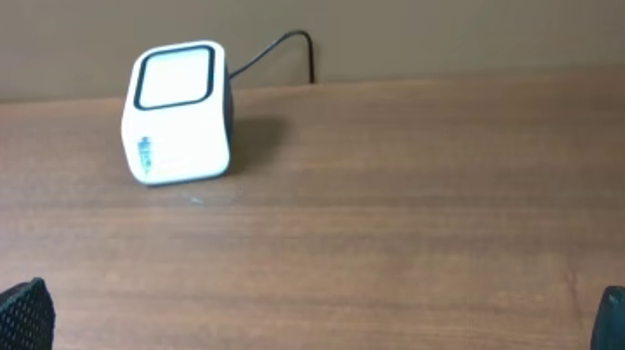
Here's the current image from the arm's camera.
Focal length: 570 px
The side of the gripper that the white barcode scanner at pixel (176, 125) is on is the left.
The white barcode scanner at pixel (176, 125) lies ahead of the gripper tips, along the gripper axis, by 35.2 centimeters.
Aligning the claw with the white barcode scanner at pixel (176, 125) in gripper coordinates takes 12.6 centimeters left and 14.1 centimeters down.
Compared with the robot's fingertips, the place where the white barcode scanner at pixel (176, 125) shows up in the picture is higher.
